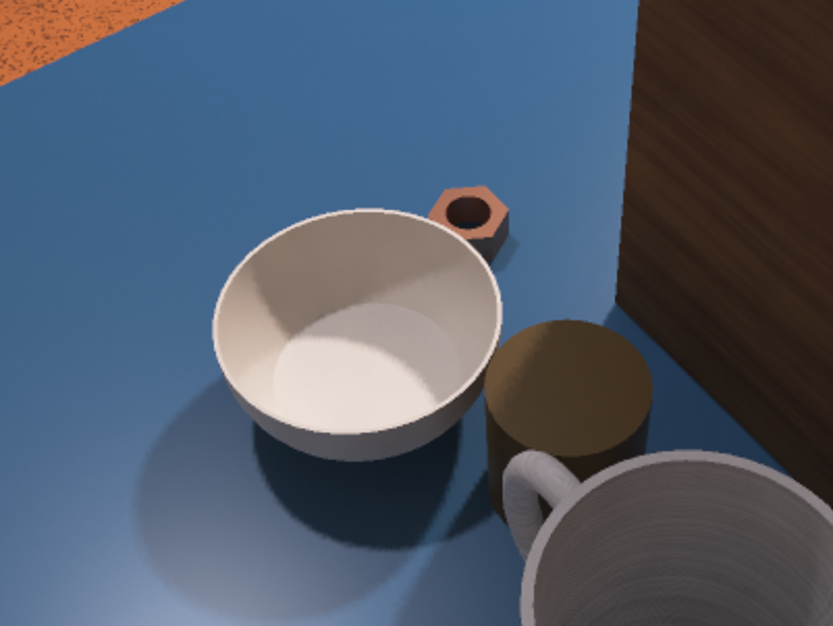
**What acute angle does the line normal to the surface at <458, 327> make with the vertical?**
50°.

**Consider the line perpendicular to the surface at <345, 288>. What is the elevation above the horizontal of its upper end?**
39°.

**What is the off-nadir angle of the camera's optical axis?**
39°.

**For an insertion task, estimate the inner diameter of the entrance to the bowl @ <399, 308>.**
8.8cm.

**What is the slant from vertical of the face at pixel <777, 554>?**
3°.

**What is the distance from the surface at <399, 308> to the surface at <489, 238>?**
4.2cm.

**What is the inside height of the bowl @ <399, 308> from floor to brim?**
3.2cm.

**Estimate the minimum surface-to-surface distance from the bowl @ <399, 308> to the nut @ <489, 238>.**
2.0cm.

